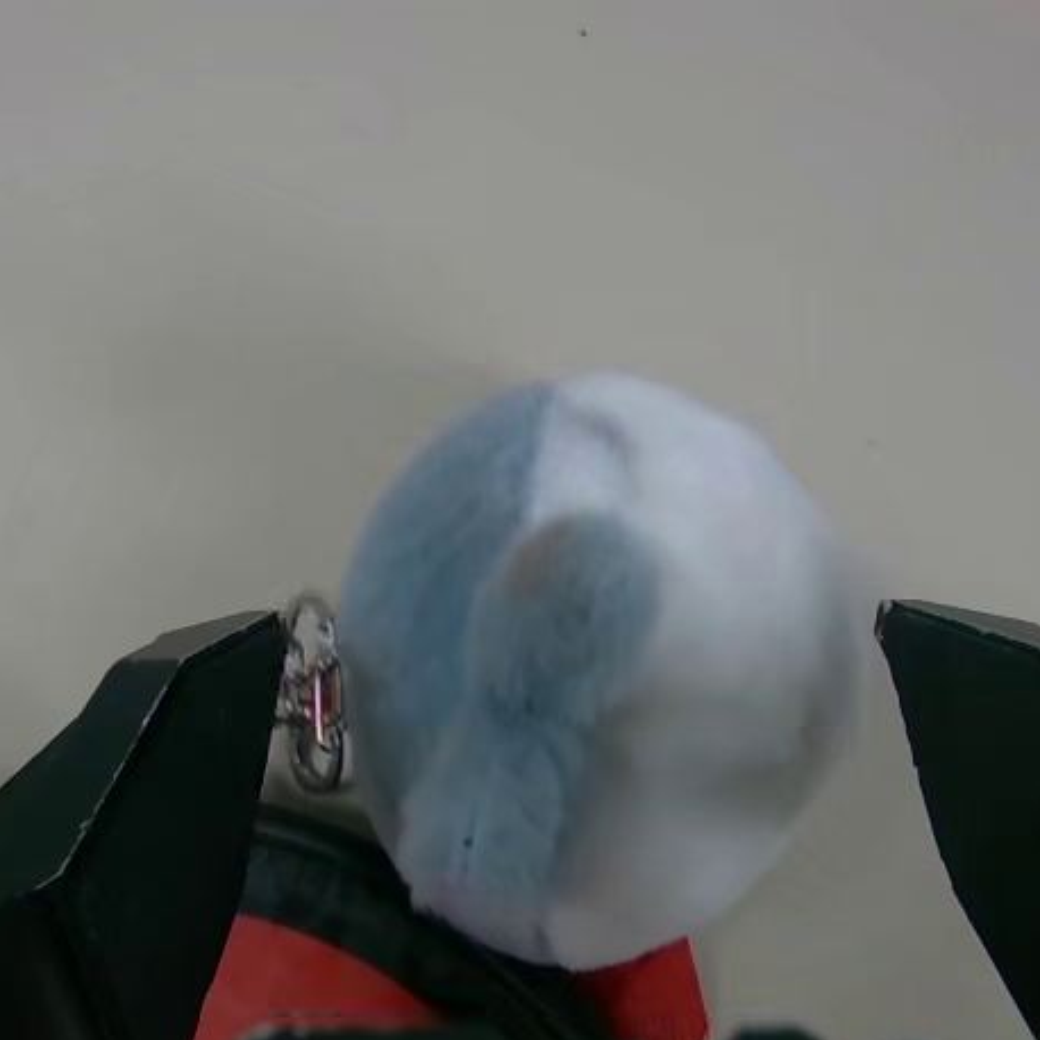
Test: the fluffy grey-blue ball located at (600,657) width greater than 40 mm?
Yes.
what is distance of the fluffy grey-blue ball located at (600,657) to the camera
7.9 cm.
